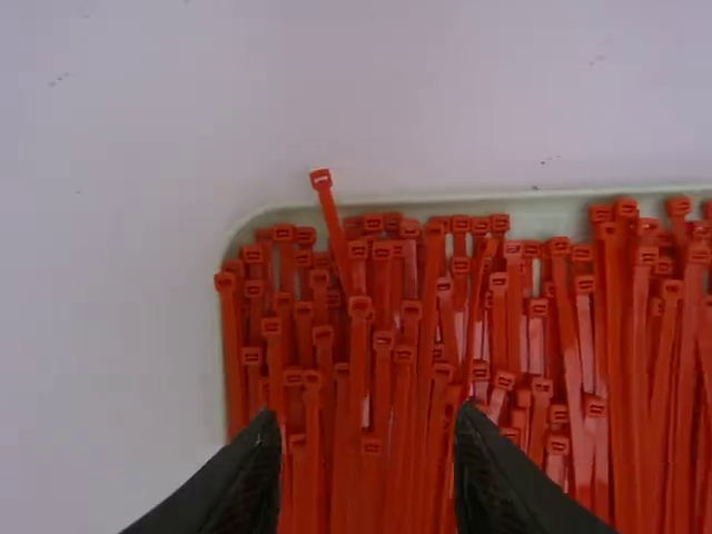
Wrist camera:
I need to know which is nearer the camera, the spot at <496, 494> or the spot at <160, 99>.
Looks like the spot at <496, 494>.
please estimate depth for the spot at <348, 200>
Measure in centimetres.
Somewhere near 20.1 cm.
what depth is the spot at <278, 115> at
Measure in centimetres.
Around 21.4 cm.
